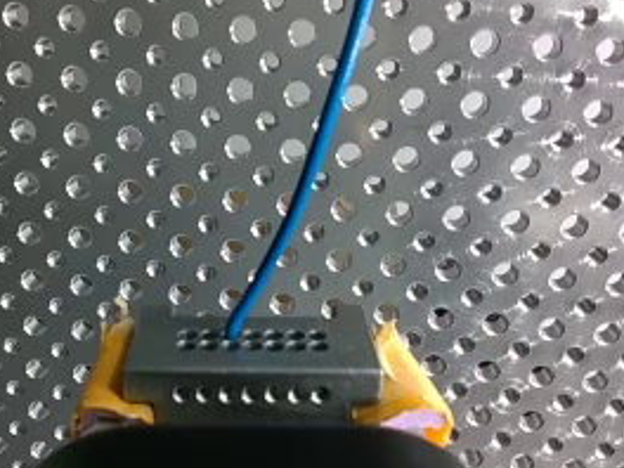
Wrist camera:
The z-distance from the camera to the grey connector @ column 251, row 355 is 4 in.
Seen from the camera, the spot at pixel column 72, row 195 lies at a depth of 10 in.
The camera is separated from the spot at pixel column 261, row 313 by 11 in.
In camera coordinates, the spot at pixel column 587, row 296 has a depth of 11 in.
